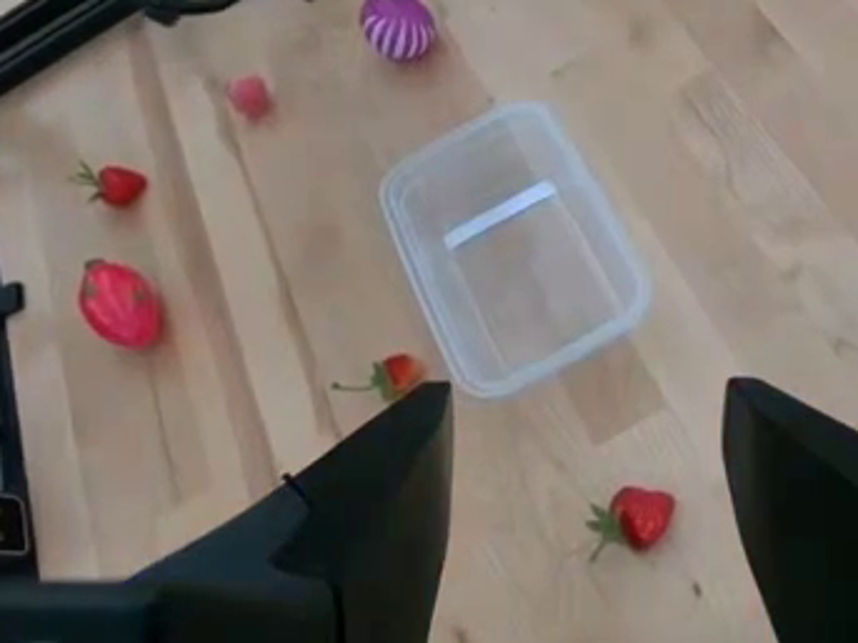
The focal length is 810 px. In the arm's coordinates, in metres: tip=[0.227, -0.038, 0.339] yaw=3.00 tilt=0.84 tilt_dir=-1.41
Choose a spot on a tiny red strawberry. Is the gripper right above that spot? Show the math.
Tiny red strawberry: pixel (636, 521)
Spot straight below the gripper: (739, 589)
Error right in the picture ≈ -0.047 m
Error up in the picture ≈ 0.033 m
Picture right, in the arm's axes = (cos(yaw), sin(yaw)) = (cos(3.00), sin(3.00)) = (-0.990, 0.141)
Picture up, in the arm's axes = (-sin(yaw), cos(yaw)) = (-0.141, -0.990)
Move = error right × picture right + error up × picture up = -0.047 × (-0.990, 0.141) + 0.033 × (-0.141, -0.990) = (0.042, -0.039) m
Goal = tip + move = (0.227, -0.038) + (0.042, -0.039) = (0.269, -0.077) m
Length of the move = √(0.042² + (-0.039)²) = 0.057 m
Lined up (within 0.02 m)? 0.057 ≥ 0.02, so no
